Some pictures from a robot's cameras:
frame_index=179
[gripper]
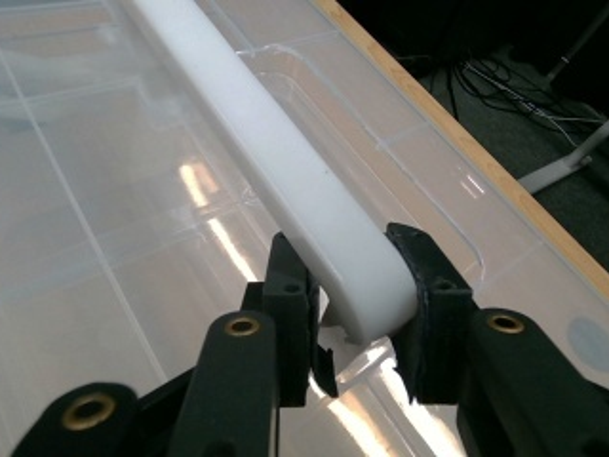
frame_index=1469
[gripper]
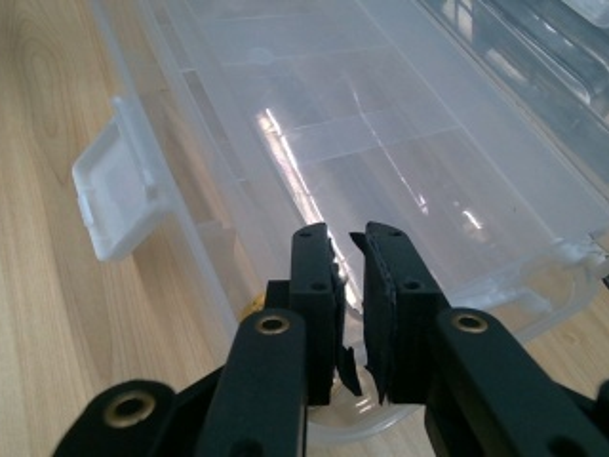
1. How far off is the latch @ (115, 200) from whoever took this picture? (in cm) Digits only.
21.3
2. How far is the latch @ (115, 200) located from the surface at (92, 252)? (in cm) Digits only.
7.1
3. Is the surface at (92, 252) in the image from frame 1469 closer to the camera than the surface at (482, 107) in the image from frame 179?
Yes
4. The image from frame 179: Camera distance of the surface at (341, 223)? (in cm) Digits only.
8.6
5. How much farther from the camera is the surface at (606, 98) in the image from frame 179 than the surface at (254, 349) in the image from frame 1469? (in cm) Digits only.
164.4
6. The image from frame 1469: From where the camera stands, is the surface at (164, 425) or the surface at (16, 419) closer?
surface at (164, 425)
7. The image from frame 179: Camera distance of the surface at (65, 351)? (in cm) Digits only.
25.5
